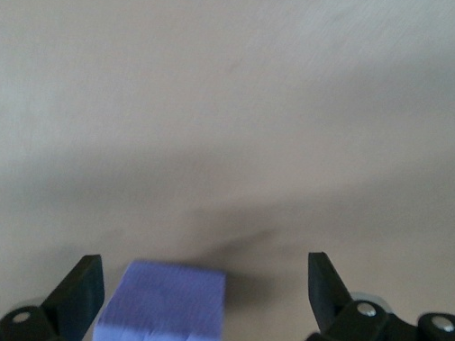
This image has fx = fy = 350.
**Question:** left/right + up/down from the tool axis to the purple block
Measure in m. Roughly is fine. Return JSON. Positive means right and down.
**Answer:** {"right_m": -0.02, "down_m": 0.03}

